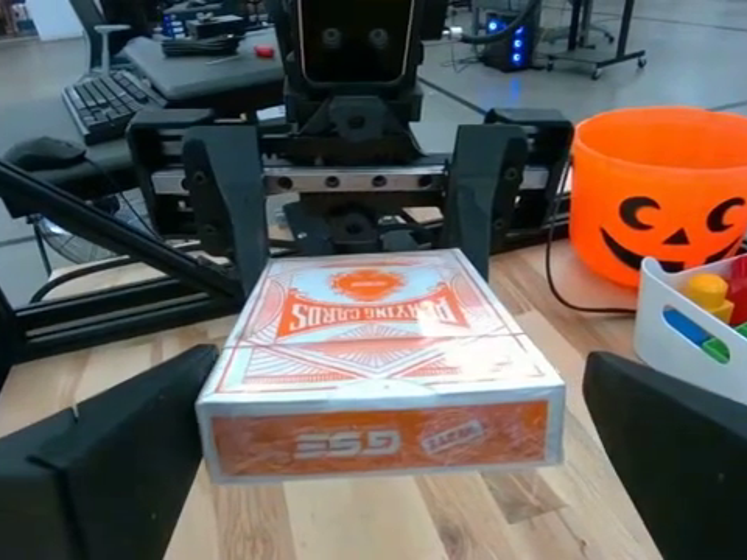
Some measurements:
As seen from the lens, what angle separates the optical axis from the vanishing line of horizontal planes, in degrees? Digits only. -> 34
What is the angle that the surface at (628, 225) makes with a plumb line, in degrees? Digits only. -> 1
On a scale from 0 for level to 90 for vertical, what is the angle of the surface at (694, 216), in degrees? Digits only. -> 87
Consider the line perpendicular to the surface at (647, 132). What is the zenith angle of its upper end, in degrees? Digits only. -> 64
